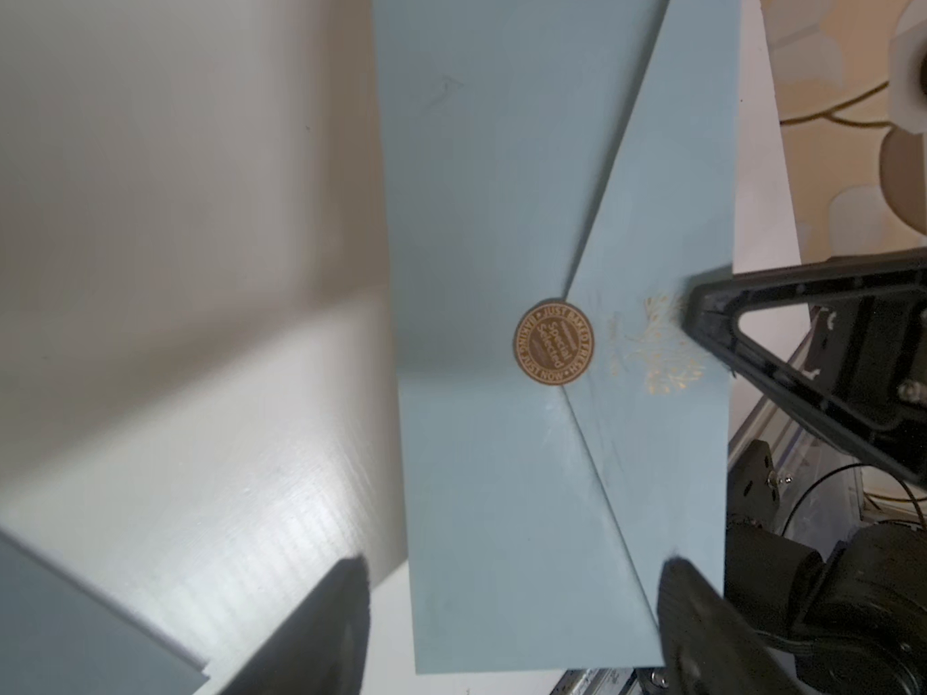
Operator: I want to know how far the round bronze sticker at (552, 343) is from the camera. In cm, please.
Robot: Roughly 14cm.
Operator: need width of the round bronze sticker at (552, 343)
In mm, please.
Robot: Roughly 26mm.
